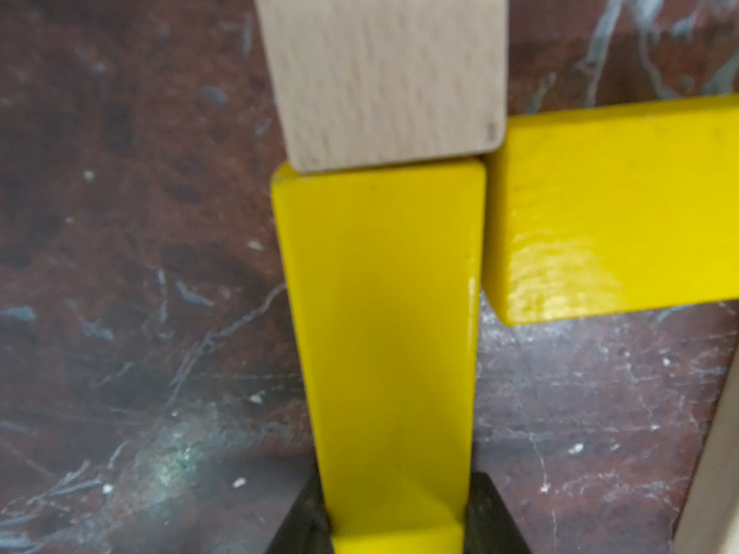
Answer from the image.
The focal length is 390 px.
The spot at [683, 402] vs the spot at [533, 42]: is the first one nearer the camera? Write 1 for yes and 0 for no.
0
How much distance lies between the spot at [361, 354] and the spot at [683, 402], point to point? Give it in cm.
8.4
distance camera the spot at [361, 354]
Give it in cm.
6.3
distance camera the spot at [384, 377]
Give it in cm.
6.5
